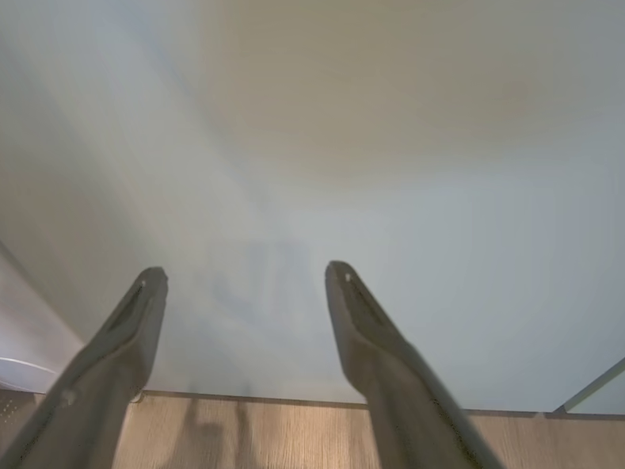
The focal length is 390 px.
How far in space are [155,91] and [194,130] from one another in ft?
0.069

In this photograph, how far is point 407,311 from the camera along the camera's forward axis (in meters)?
0.257

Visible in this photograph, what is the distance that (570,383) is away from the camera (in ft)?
1.128

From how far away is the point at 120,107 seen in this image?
140 mm

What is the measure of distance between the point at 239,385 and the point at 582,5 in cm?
35.5

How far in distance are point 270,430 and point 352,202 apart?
35.7 centimetres

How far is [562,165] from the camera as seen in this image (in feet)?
0.558

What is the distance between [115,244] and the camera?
20.5 centimetres

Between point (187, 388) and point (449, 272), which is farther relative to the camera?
point (187, 388)

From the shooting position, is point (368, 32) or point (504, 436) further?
point (504, 436)

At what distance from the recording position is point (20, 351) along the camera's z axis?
0.325m

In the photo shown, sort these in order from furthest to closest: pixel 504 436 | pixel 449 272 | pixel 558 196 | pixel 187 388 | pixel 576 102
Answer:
pixel 504 436, pixel 187 388, pixel 449 272, pixel 558 196, pixel 576 102

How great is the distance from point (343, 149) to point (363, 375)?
0.098 metres

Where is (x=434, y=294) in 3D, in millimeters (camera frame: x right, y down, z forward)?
(71, 36, 243)

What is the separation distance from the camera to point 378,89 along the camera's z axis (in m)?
0.141

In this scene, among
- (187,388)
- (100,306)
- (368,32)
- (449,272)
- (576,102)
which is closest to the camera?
(368,32)

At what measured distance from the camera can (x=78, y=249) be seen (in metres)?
0.208

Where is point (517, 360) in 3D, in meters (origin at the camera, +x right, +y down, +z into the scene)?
(0.151, 0.094, 0.312)

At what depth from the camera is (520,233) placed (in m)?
0.201

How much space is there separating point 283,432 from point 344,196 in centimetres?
35.9

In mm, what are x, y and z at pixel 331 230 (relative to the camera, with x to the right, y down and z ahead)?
(10, -2, 198)

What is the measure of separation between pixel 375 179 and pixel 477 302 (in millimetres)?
121

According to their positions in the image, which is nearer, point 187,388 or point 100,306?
point 100,306
